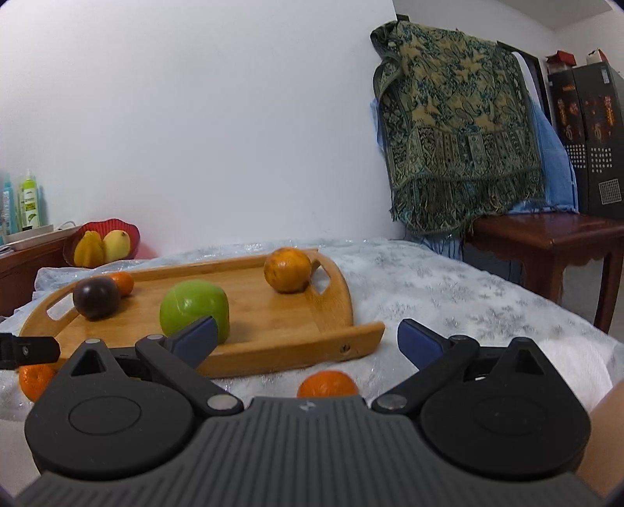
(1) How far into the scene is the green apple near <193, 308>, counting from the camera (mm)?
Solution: 188
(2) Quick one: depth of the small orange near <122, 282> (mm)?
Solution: 321
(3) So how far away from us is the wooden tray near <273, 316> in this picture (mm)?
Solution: 267
